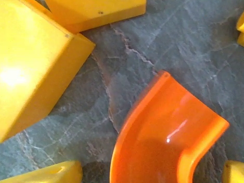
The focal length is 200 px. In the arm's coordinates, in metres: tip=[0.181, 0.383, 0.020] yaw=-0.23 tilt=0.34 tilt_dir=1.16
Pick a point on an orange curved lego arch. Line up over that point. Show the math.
Orange curved lego arch: at (165, 163)
Going straight down, the gripper lands at: (152, 170)
Gap right in the picture ≈ 0.005 m
Gap up in the picture ≈ 0.010 m
Picture right, in the arm's axes = (cos(yaw), sin(yaw)) = (cos(-0.23), sin(-0.23)) = (0.974, -0.228)
Picture up, in the arm's axes = (-sin(yaw), cos(yaw)) = (0.228, 0.974)
Move = gap right * picture right + gap up * picture up = 0.005 * (0.974, -0.228) + 0.010 * (0.228, 0.974) = (0.007, 0.009) m
Goal = tip + move = (0.181, 0.383) + (0.007, 0.009) = (0.188, 0.392) m
Length of the move = sqrt(0.007^2 + 0.009^2) = 0.011 m
Lined up before moving (within 0.02 m)? 0.011 < 0.02, so yes
